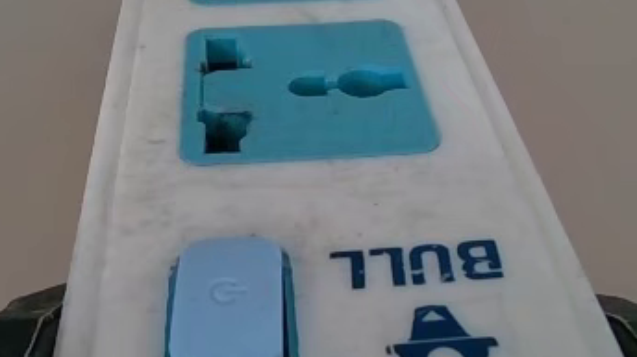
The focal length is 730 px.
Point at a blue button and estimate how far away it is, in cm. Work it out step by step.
Location: (224, 348)
Edges: (171, 318), (284, 318)
Span in pixels = 284 - 171 = 113 px
Actual span ≈ 1.0 cm
Distance = focal length × actual span / span in pixels = 730 × 1.0 / 113 = 6.5 cm
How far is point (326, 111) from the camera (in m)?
0.10
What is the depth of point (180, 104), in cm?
9.7
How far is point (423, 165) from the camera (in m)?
0.09
